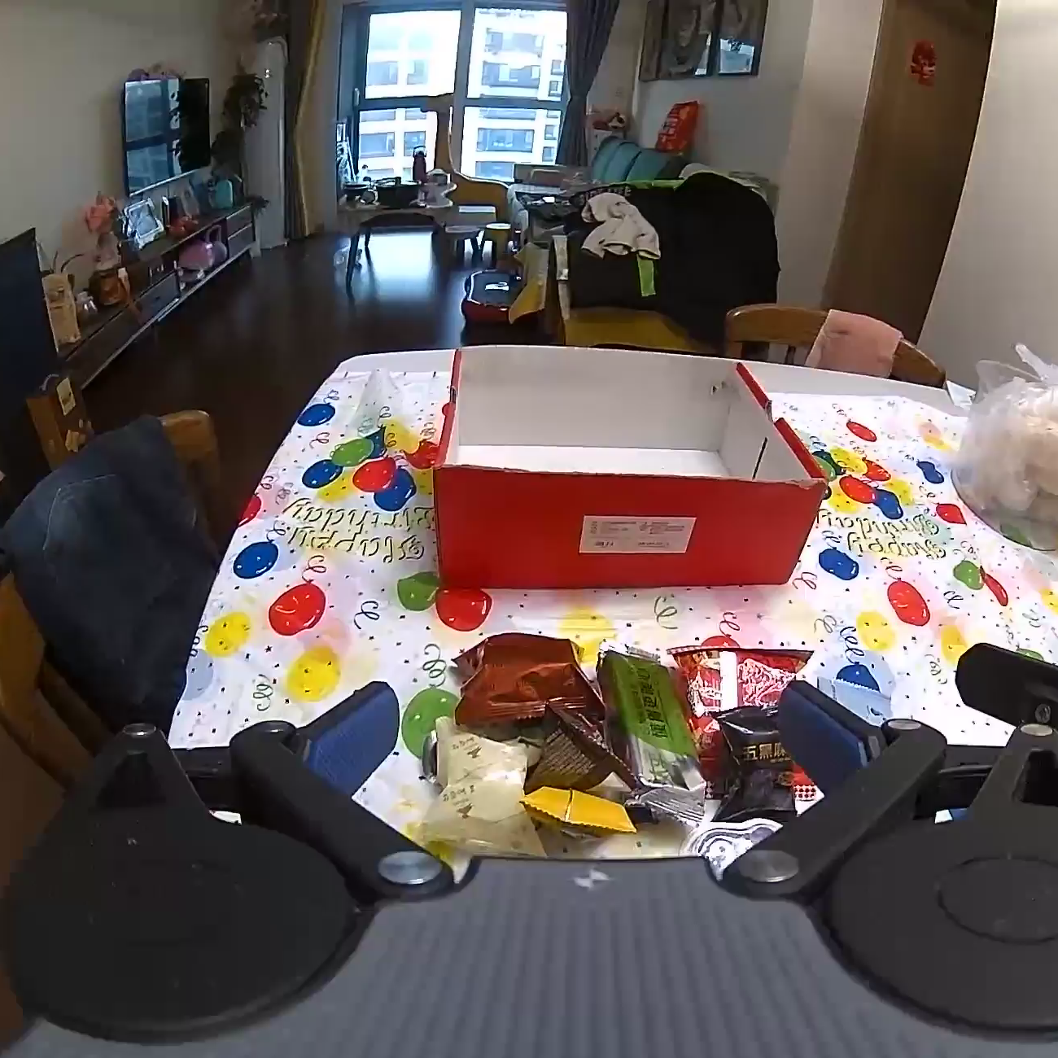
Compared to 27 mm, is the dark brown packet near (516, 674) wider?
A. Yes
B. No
A.
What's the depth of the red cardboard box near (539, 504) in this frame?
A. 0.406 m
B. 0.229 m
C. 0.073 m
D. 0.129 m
A.
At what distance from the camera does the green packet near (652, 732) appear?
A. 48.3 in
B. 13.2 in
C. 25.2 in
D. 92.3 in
B.
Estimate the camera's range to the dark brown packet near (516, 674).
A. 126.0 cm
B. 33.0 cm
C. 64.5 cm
B.
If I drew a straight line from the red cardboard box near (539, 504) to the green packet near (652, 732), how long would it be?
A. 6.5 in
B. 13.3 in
A.
